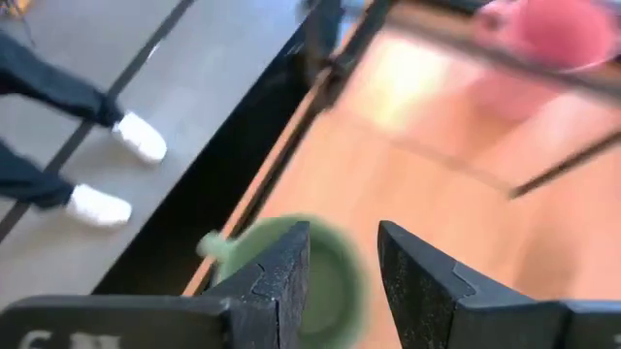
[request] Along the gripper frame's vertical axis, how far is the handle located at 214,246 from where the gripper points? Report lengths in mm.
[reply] down by 54
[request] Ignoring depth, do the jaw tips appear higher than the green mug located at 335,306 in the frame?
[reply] yes
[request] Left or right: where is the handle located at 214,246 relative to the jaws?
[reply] left
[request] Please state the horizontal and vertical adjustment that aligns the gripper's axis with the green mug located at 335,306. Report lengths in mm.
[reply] right by 3 and down by 79
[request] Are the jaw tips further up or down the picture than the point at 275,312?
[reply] up
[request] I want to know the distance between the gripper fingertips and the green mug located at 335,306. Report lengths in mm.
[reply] 94
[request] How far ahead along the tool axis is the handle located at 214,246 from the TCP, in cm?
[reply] 7.5
